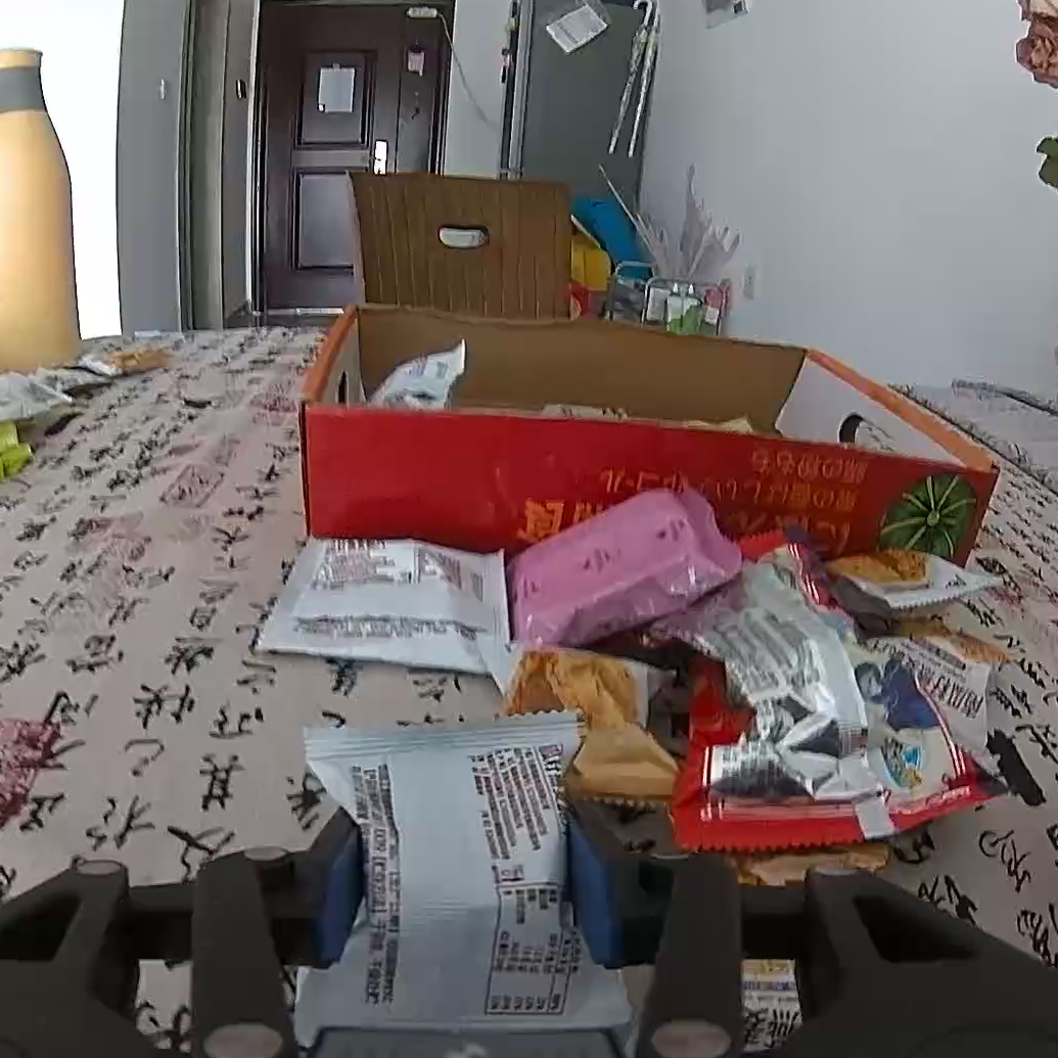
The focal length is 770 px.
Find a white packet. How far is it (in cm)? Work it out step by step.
Location: (386, 601)
Endpoints: (282, 590), (507, 613)
Size in the image = √((507 − 282)² + (613 − 590)²) = 226 px
True size ≈ 8.2 cm
Depth = focal length × true size / size in the image = 770 × 8.2 / 226 = 27.9 cm
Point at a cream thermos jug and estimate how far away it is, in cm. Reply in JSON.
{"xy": [1, 214], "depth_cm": 47.3}
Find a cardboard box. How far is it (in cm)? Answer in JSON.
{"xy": [484, 476], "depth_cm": 29.1}
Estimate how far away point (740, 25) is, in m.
1.61
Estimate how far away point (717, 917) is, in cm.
8.1
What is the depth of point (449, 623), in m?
0.26
